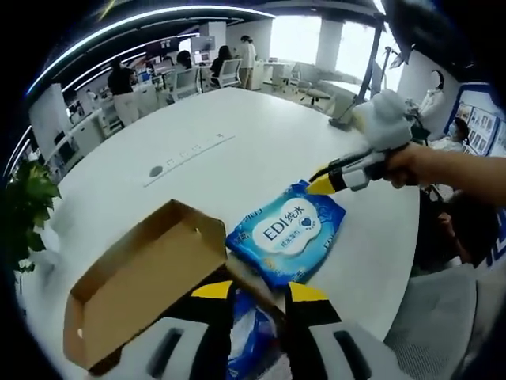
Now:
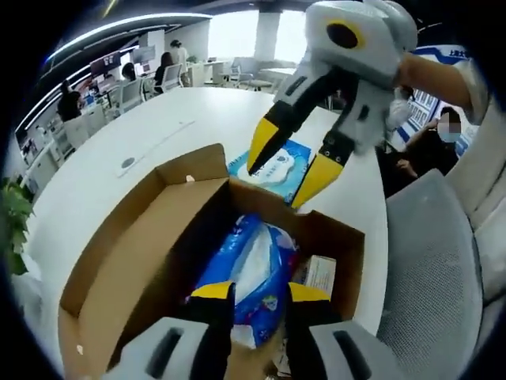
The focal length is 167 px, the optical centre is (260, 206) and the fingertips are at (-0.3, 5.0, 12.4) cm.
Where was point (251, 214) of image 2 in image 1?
[245, 294]
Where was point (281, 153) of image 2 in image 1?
[309, 213]
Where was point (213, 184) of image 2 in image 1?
[212, 261]
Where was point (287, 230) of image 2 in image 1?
[274, 317]
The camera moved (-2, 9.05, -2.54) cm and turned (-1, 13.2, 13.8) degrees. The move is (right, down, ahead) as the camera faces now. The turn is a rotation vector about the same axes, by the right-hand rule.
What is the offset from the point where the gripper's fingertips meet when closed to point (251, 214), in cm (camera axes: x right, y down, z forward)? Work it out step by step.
Same point in image 1: (245, 294)
Lens distortion: too large to triangulate
Depth ≈ 18.5 cm
Right of the camera = (x − centre x) × depth ÷ focal length = (251 − 260) × 18.5 ÷ 167 = -1.0 cm
Down from the camera = (y − centre y) × depth ÷ focal length = (214 − 206) × 18.5 ÷ 167 = 0.9 cm
From the fingertips = (right, down, depth) − fingertips = (-1.0, 0.9, 18.5) − (-0.3, 5.0, 12.4) = (-0.7, -4.1, 6.1) cm
Between the fingers? no
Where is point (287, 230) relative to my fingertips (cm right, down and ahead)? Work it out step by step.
Same point in image 1: (274, 317)
Lens distortion: too large to triangulate
Depth ≈ 18.0 cm
Right of the camera = (x − centre x) × depth ÷ focal length = (287 − 260) × 18.0 ÷ 167 = 2.9 cm
Down from the camera = (y − centre y) × depth ÷ focal length = (230 − 206) × 18.0 ÷ 167 = 2.6 cm
From the fingertips = (right, down, depth) − fingertips = (2.9, 2.6, 18.0) − (-0.3, 5.0, 12.4) = (3.2, -2.4, 5.6) cm
Between the fingers? no
